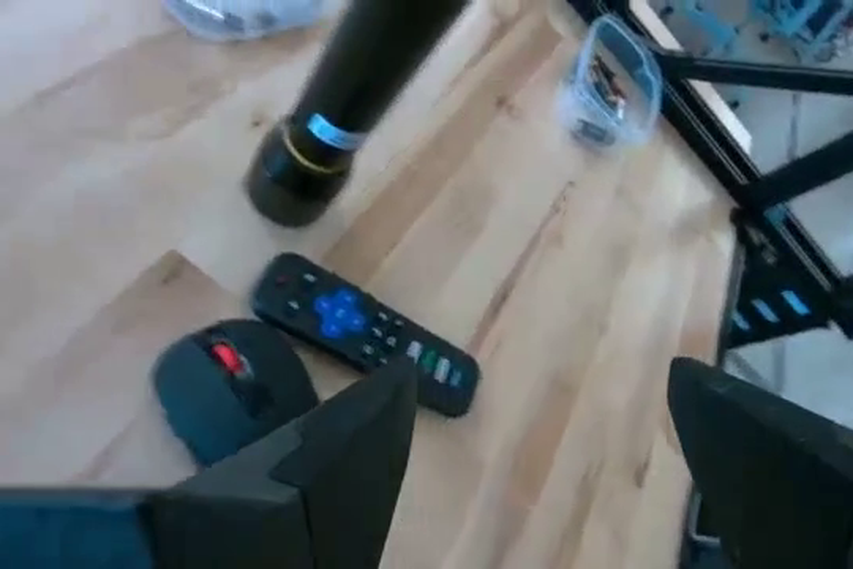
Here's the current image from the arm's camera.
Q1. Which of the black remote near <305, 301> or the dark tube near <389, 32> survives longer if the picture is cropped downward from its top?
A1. the black remote

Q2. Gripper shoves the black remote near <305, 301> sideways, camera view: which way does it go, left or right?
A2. left

